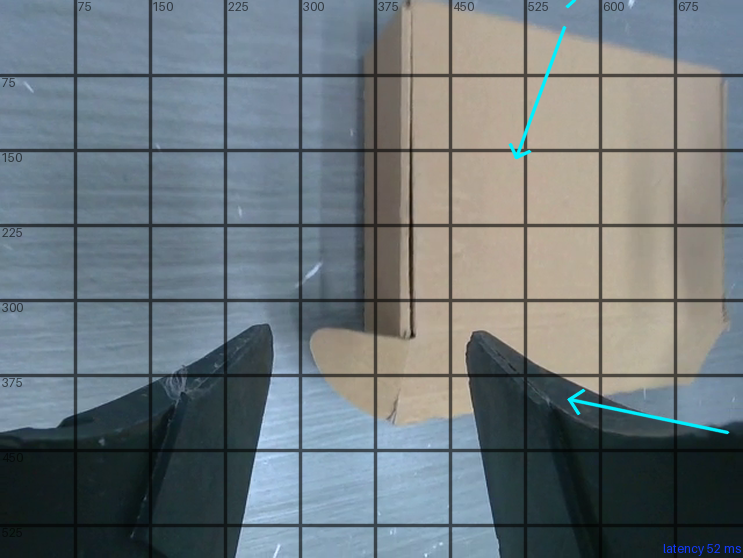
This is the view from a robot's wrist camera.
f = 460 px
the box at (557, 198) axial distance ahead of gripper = 131 mm
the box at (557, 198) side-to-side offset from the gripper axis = right 114 mm
